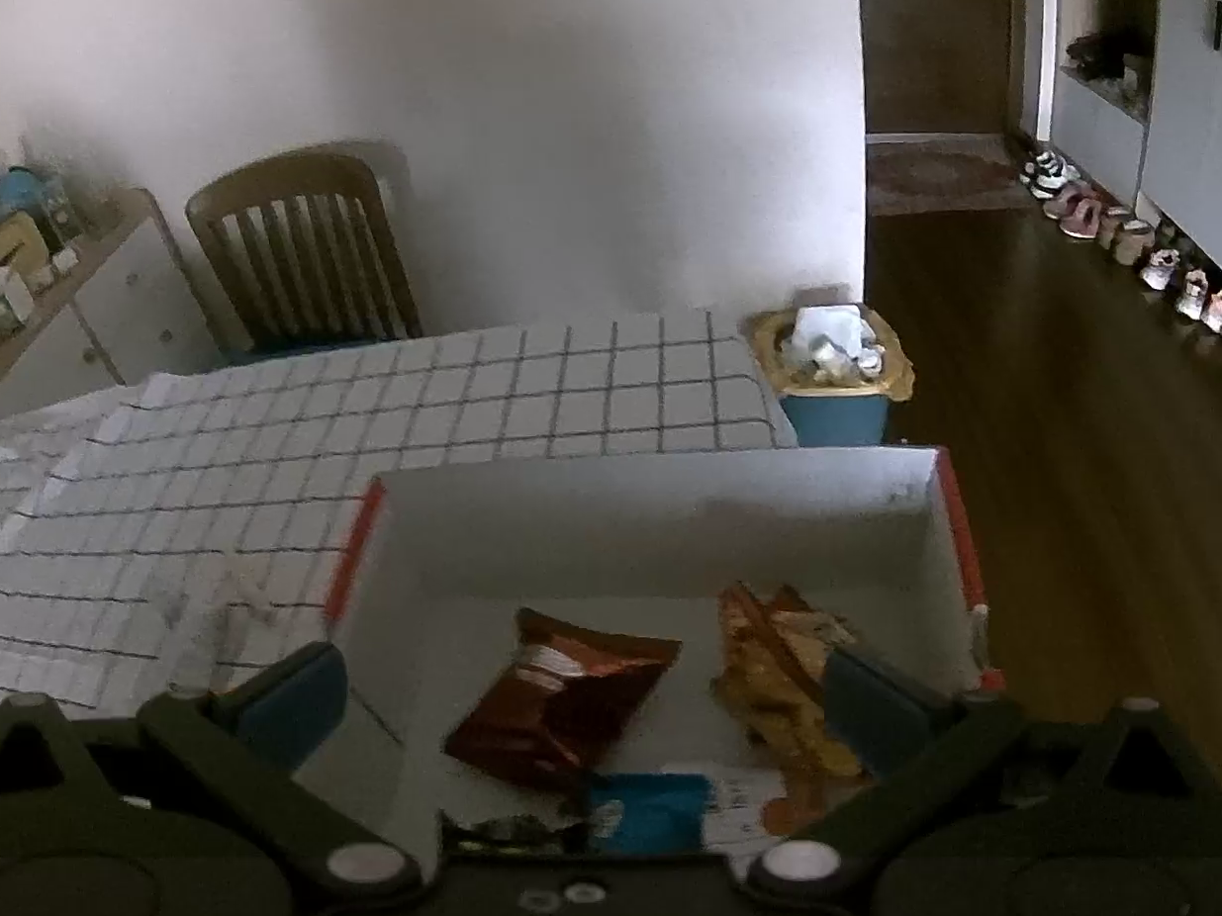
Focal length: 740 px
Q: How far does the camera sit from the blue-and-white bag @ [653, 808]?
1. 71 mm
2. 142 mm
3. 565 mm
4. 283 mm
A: 4
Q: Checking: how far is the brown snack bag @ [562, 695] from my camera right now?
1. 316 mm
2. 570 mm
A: 1
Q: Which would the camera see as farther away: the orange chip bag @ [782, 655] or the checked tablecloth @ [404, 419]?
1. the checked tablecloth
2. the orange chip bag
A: 1
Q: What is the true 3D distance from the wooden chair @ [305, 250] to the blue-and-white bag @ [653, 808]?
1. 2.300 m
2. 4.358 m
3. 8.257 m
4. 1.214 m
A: 4
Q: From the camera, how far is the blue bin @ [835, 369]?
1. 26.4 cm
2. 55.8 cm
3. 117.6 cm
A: 3
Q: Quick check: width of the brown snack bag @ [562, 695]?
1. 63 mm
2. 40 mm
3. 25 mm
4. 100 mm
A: 1
